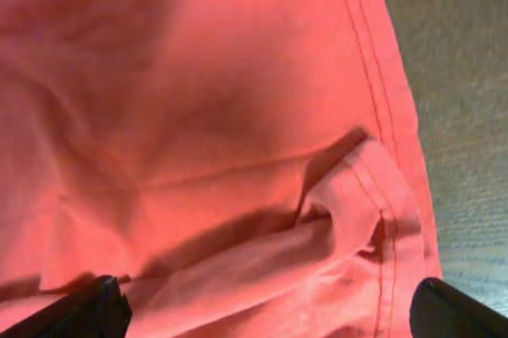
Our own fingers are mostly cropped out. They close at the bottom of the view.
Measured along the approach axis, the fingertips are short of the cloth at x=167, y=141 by 13.5 cm.
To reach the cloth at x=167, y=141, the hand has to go left.
